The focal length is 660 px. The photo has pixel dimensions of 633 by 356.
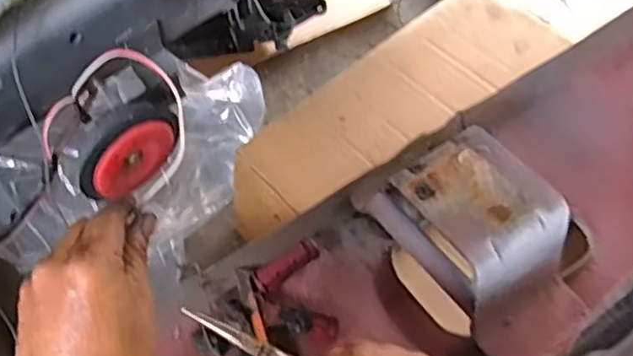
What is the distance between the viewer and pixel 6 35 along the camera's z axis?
385 millimetres

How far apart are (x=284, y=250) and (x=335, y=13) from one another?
1.700 ft

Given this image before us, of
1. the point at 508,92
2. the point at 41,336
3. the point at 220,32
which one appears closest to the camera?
the point at 41,336

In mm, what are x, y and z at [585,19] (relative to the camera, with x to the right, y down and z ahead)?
(417, -261, 1161)

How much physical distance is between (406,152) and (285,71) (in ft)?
1.26

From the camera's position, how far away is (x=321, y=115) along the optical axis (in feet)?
2.55

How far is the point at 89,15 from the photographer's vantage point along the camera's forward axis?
432 millimetres

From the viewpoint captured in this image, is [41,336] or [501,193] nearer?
[41,336]

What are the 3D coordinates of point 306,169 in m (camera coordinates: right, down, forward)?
(-0.014, -0.011, 0.745)

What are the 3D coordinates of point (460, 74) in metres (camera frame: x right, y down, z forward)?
(0.163, -0.125, 0.829)

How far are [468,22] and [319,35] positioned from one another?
25.7 cm

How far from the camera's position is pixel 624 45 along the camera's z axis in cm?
84.0

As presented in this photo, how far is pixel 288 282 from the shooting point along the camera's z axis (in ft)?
2.20

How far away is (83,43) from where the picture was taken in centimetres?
44.6

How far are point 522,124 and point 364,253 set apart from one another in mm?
241

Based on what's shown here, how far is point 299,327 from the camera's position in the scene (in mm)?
633

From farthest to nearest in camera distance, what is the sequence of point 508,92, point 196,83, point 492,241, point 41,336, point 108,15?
point 196,83 → point 508,92 → point 492,241 → point 108,15 → point 41,336

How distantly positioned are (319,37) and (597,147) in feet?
1.47

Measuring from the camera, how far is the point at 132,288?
0.38 metres

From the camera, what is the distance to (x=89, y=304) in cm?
34.9

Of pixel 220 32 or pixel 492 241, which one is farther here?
pixel 220 32

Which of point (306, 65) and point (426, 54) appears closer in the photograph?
point (426, 54)

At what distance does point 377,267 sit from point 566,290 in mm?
160
